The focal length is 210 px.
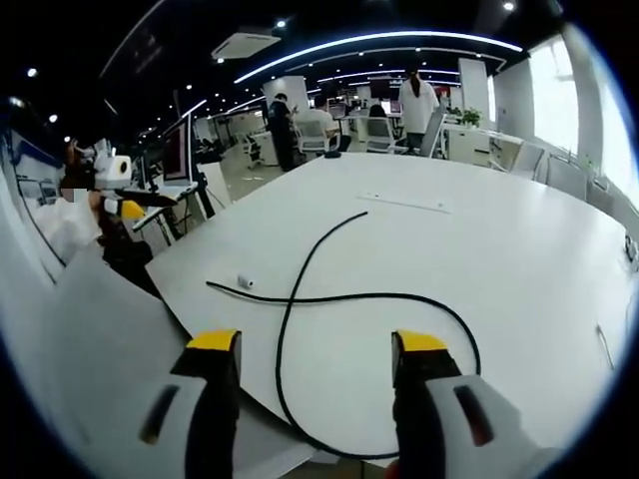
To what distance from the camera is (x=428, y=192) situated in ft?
2.01

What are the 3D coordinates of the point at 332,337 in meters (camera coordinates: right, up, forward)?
(0.019, -0.139, 0.275)

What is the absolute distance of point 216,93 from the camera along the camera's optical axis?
4.16m

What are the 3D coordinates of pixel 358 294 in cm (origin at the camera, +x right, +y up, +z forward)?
(6.3, -8.9, 32.9)

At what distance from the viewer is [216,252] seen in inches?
19.79

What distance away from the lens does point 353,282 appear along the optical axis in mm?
357

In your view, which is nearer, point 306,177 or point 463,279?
point 463,279

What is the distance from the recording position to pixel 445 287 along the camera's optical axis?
0.31 metres

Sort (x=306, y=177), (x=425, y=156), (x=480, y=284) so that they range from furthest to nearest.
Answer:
(x=425, y=156) → (x=306, y=177) → (x=480, y=284)

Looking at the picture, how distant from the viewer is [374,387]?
202 millimetres

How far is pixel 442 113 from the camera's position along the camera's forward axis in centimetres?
90.9

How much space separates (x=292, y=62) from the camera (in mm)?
4045

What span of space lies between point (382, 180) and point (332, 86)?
324.3cm

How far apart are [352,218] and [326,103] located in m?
2.95

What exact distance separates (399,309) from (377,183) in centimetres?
53.9

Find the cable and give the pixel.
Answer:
(292, 298)

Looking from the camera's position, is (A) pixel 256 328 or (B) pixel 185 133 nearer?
(A) pixel 256 328

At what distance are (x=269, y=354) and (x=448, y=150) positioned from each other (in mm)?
3020
